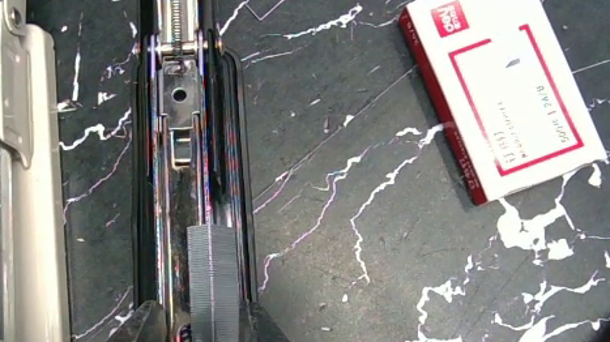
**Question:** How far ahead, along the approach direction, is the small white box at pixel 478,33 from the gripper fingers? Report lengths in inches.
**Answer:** about 3.2 in

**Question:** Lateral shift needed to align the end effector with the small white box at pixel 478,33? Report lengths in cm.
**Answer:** right 8.7 cm

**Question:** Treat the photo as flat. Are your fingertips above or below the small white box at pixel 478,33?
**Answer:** below

